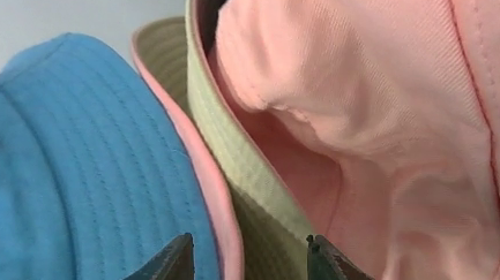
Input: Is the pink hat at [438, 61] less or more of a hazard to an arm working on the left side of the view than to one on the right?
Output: Less.
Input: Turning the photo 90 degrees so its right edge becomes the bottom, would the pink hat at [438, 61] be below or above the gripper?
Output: Below.
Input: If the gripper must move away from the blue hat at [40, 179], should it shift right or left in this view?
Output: Right.
